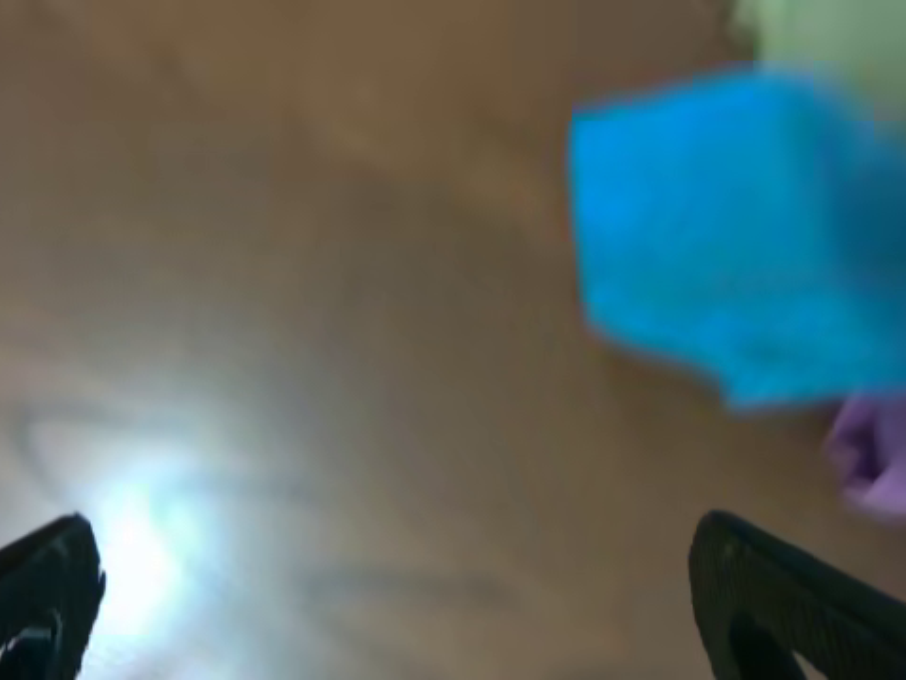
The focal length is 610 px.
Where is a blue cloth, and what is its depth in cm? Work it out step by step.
Pixel: (788, 242)
Opposite edges: (775, 74), (797, 400)
Apparent span = sqrt((797 - 775)^2 + (400 - 74)^2) = 327 px
Actual span ≈ 16.4 cm
Distance from the camera = focal length * actual span / apparent span = 610 * 16.4 / 327 = 30.6 cm
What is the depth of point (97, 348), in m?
0.345
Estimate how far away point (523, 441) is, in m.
0.325
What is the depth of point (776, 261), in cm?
28.5
